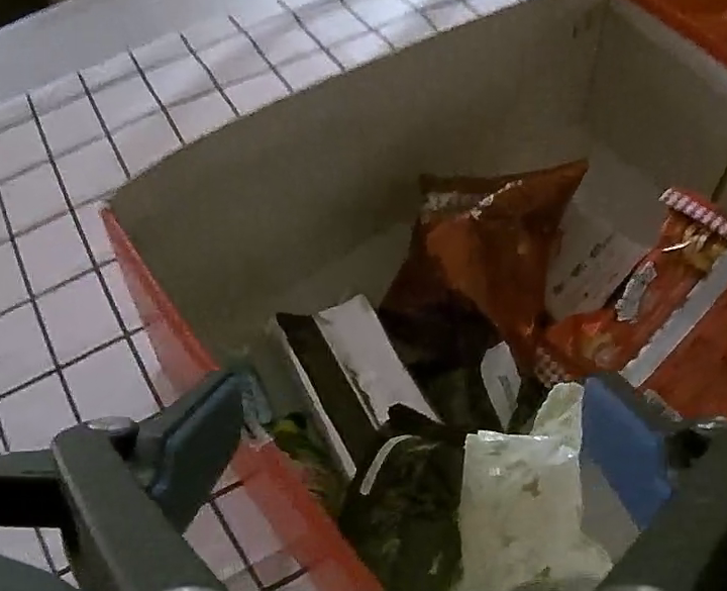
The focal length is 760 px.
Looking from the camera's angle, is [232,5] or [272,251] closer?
[272,251]

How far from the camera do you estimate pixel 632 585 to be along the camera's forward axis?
0.212 feet

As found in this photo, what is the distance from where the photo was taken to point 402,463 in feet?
0.896

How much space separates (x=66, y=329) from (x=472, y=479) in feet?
0.708

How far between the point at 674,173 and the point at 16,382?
1.162 ft

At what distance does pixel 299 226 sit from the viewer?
340 millimetres

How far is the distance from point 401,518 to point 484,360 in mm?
73

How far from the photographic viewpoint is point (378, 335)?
0.322 meters

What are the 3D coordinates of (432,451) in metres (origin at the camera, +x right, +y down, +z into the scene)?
(0.024, 0.057, 0.271)

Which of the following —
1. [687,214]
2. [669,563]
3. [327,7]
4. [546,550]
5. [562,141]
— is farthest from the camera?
[327,7]

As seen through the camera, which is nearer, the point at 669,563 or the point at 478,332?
the point at 669,563

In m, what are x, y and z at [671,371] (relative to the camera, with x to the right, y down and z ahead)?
(0.122, 0.032, 0.284)

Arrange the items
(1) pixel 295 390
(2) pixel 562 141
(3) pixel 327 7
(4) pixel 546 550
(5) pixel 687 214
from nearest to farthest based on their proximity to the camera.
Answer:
(4) pixel 546 550, (5) pixel 687 214, (1) pixel 295 390, (2) pixel 562 141, (3) pixel 327 7

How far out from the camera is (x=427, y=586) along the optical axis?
0.851ft

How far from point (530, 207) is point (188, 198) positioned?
0.463 feet

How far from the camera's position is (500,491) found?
0.252m

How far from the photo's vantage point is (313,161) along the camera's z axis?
0.320 m

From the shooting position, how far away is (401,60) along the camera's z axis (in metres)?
0.312

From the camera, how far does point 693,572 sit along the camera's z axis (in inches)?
2.58

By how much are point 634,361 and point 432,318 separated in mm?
86

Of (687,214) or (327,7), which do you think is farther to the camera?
(327,7)

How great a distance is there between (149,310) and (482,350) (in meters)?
0.132

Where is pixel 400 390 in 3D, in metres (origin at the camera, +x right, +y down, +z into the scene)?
(0.015, 0.039, 0.307)
